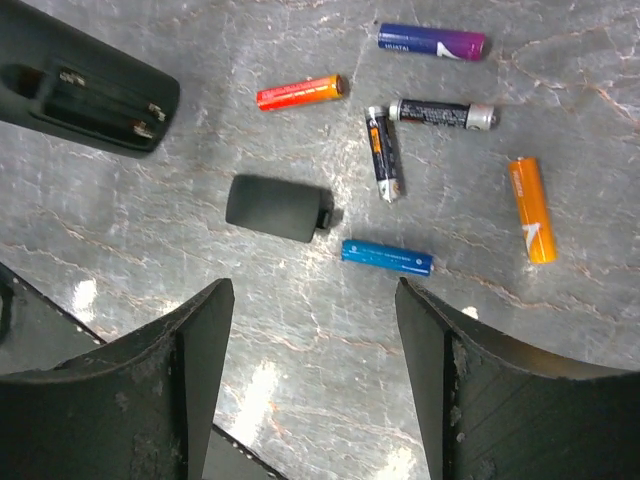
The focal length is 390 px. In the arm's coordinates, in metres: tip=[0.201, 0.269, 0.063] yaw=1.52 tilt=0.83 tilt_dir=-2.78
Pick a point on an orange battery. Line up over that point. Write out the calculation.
Orange battery: pixel (523, 170)
Going straight down, the gripper lands at: (349, 265)
Offset right in the image ≈ 0.074 m
Offset up in the image ≈ 0.045 m
Image right, in the arm's axes = (cos(yaw), sin(yaw)) = (cos(1.52), sin(1.52)) = (0.051, 0.999)
Image up, in the arm's axes = (-sin(yaw), cos(yaw)) = (-0.999, 0.051)
Move = offset right × image right + offset up × image up = 0.074 × (0.051, 0.999) + 0.045 × (-0.999, 0.051) = (-0.041, 0.076) m
Goal = tip + move = (0.201, 0.269) + (-0.041, 0.076) = (0.160, 0.345) m
Distance to move = √((-0.041)² + 0.076²) = 0.086 m
Lined up before moving (within 0.02 m)? 0.086 ≥ 0.02, so no
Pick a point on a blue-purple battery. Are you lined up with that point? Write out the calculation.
Blue-purple battery: pixel (452, 44)
Going straight down, the gripper lands at: (349, 265)
Offset right in the image ≈ 0.045 m
Offset up in the image ≈ 0.094 m
Image right, in the arm's axes = (cos(yaw), sin(yaw)) = (cos(1.52), sin(1.52)) = (0.051, 0.999)
Image up, in the arm's axes = (-sin(yaw), cos(yaw)) = (-0.999, 0.051)
Move = offset right × image right + offset up × image up = 0.045 × (0.051, 0.999) + 0.094 × (-0.999, 0.051) = (-0.092, 0.050) m
Goal = tip + move = (0.201, 0.269) + (-0.092, 0.050) = (0.109, 0.319) m
Distance to move = √((-0.092)² + 0.050²) = 0.105 m
Lined up (within 0.02 m)? 0.105 ≥ 0.02, so no
